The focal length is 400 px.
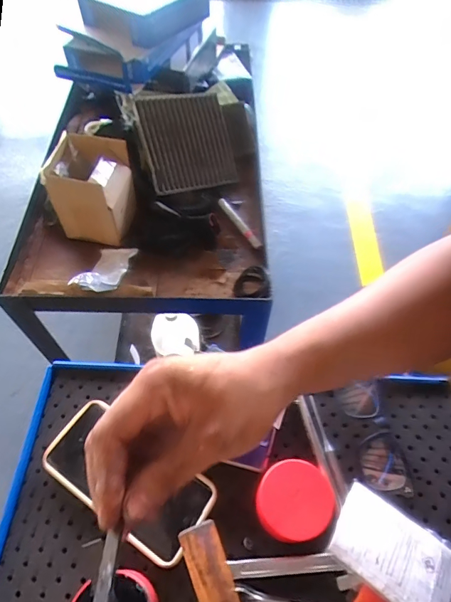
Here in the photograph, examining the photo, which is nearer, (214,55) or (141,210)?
(141,210)

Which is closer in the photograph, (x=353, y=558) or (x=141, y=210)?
(x=353, y=558)

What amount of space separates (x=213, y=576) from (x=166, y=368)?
21.7 cm

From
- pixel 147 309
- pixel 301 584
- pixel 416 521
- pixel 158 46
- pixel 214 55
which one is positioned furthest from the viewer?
pixel 214 55

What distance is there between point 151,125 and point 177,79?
0.15 meters

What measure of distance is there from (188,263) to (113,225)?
0.15 meters

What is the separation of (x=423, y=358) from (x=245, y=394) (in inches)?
7.14

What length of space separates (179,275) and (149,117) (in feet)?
1.00

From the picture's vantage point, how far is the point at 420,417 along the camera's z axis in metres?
0.44

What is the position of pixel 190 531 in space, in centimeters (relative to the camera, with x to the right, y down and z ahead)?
(-3.1, 20.3, 35.1)

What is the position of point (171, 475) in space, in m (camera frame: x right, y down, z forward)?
(-0.030, 0.098, 0.223)

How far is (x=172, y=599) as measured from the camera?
0.35 meters

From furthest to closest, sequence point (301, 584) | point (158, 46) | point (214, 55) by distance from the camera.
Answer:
point (214, 55), point (158, 46), point (301, 584)

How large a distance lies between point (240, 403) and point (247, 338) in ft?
1.68

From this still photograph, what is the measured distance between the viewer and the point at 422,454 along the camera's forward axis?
41.7 centimetres

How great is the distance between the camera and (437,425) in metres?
0.43

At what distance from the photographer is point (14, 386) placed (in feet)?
5.16

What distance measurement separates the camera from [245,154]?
2.795 feet

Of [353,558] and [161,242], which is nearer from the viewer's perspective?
[353,558]

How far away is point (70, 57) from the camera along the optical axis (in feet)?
2.60

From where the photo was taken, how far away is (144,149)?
758 millimetres

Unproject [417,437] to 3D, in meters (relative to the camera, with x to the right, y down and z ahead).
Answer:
(0.206, 0.146, 0.425)

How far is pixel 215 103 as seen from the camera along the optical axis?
816 millimetres
